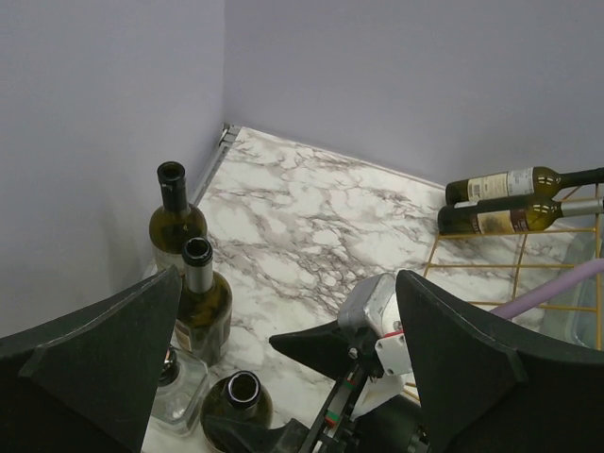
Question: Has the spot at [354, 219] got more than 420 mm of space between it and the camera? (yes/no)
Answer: Yes.

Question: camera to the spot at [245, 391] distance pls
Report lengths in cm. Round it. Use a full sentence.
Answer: The spot at [245, 391] appears at a camera distance of 29 cm.

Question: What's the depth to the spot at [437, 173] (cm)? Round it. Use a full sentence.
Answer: The distance from the camera to the spot at [437, 173] is 90 cm.

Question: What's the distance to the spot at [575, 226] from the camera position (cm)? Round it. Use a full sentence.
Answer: The spot at [575, 226] has a depth from the camera of 92 cm.

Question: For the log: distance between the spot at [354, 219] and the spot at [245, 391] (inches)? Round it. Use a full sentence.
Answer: The distance separating the spot at [354, 219] and the spot at [245, 391] is roughly 22 in.

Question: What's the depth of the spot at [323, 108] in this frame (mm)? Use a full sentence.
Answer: Relative to the camera, the spot at [323, 108] sits at a depth of 832 mm.

